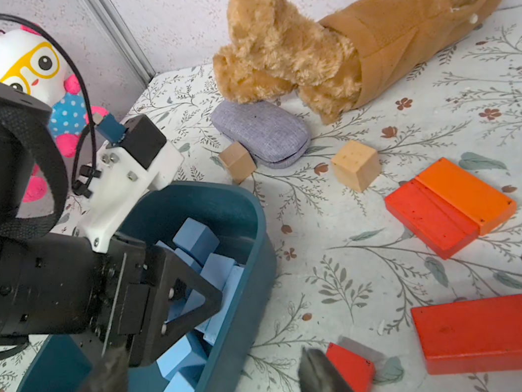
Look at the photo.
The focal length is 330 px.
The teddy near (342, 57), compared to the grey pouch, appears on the right side in the image.
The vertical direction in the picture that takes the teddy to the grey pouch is down.
